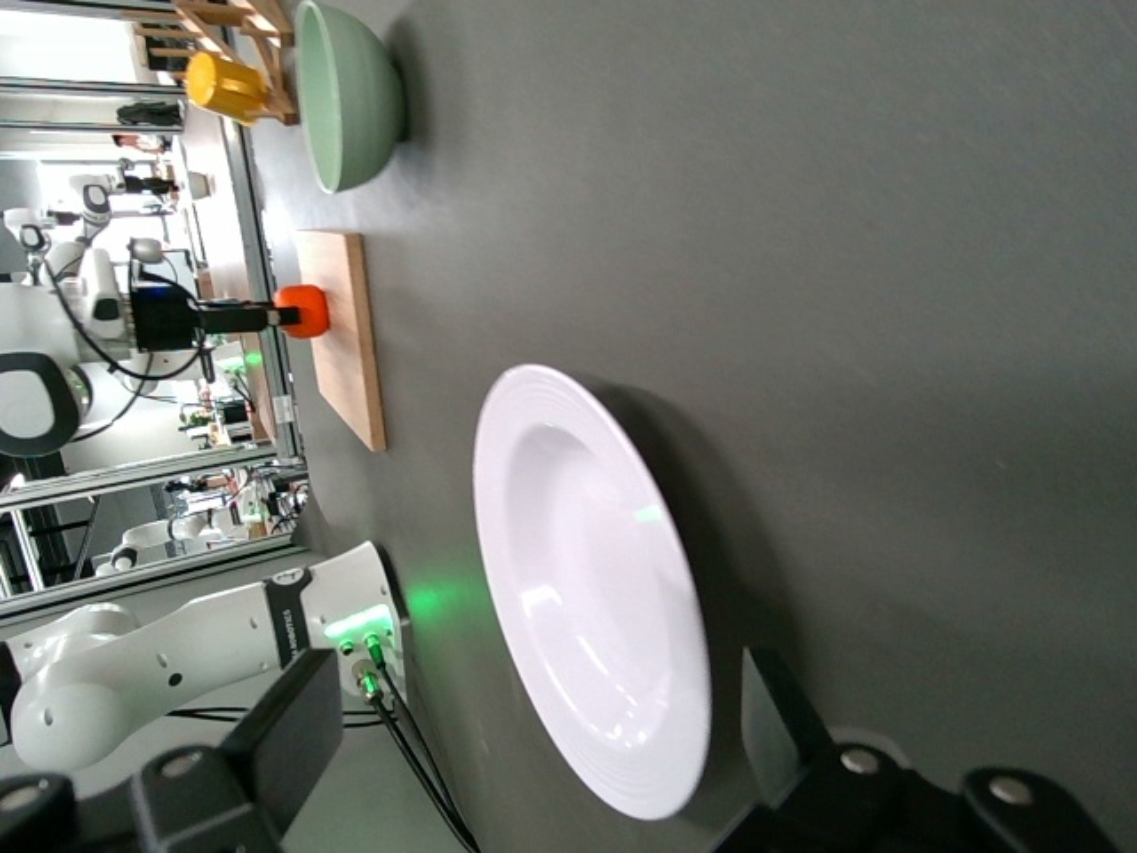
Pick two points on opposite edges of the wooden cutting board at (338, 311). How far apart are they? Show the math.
Real span ≈ 23.6 cm
Edges: (327, 231), (355, 432)
Span in the image = √((355 − 327)² + (432 − 231)²) = 203 px
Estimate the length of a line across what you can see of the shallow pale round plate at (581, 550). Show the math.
Real span ≈ 20.5 cm
Edges: (519, 369), (667, 814)
Span in the image = √((667 − 519)² + (814 − 369)²) = 469 px
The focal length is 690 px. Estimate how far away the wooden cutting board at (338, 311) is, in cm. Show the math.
Depth = focal length × real span ÷ span in the image = 690 × 23.6 ÷ 203 = 80.2 cm
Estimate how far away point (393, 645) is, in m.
0.86
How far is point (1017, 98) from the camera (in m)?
0.15
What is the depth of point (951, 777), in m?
0.20
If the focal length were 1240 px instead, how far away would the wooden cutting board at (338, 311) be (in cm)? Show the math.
Depth = focal length × real span ÷ span in the image = 1240 × 23.6 ÷ 203 = 144.2 cm
